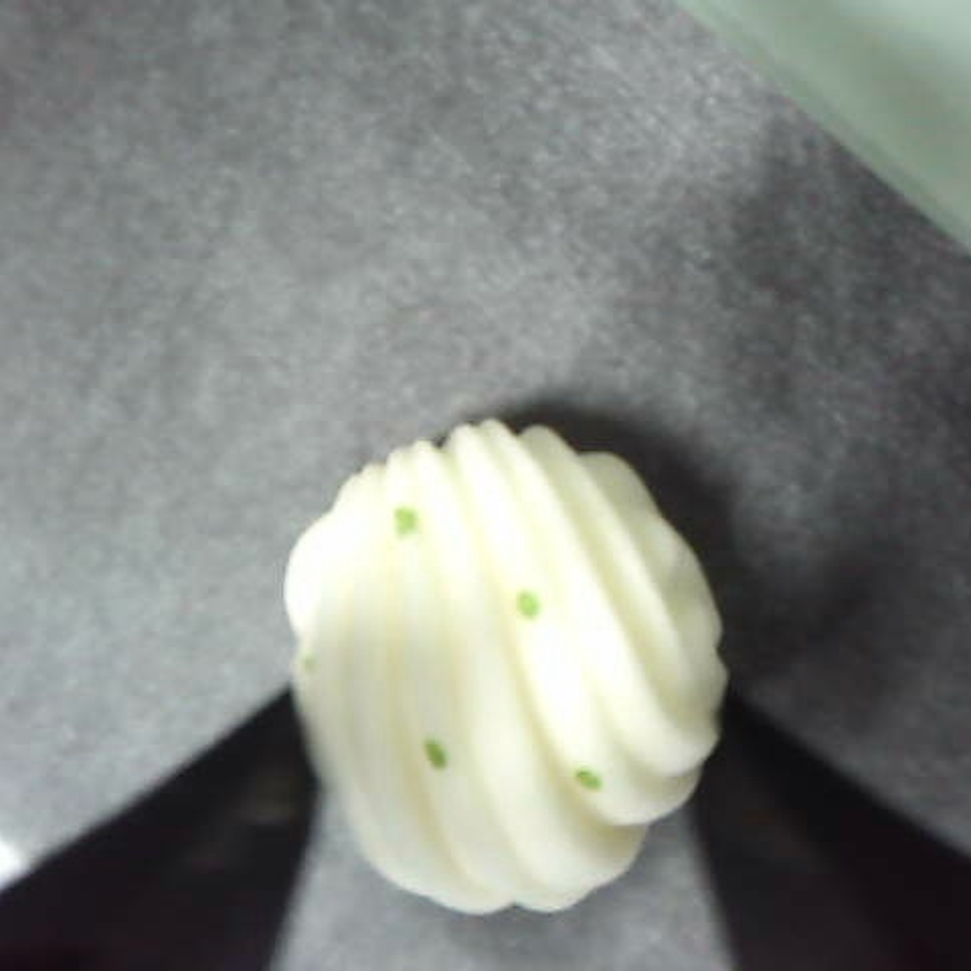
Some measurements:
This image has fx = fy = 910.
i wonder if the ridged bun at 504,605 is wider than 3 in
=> Nope
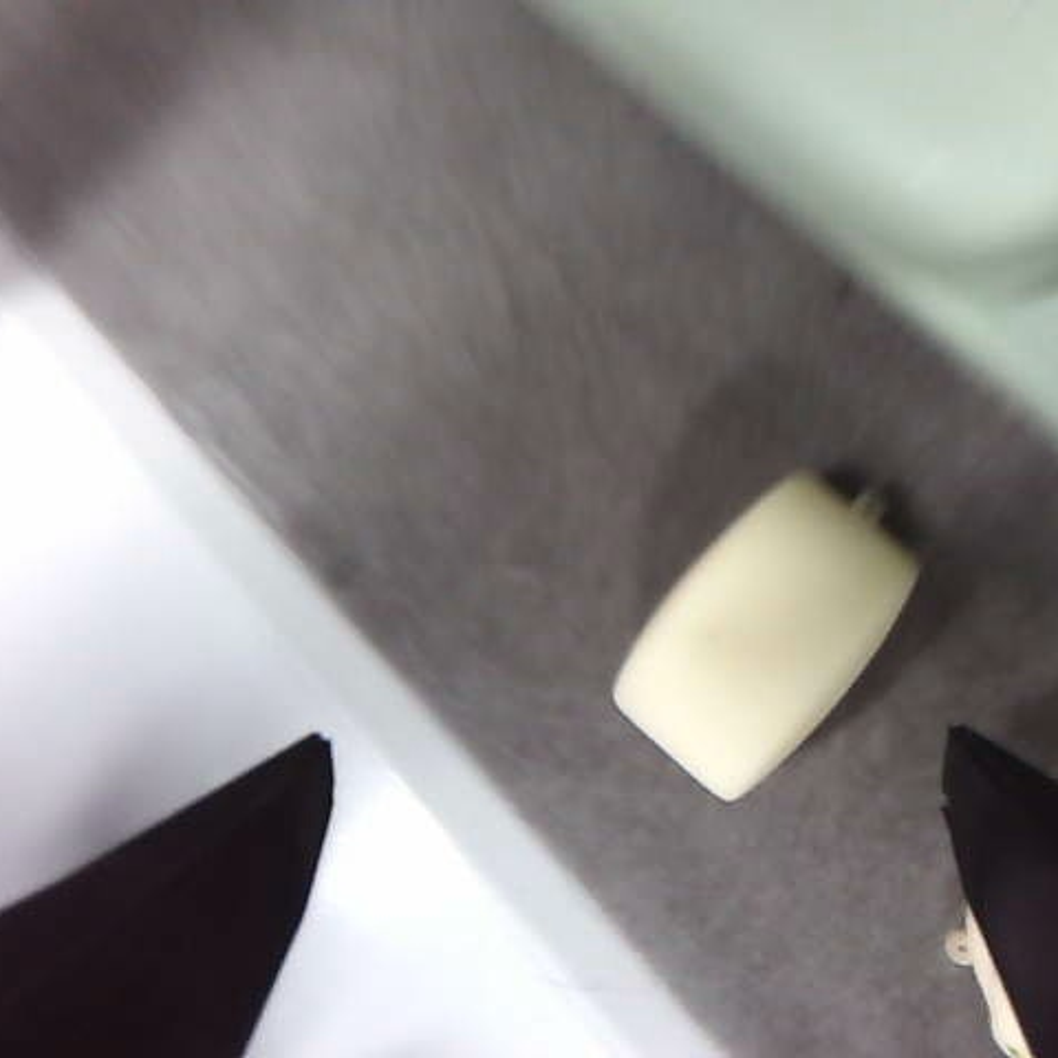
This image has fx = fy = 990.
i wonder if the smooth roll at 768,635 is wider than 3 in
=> Nope
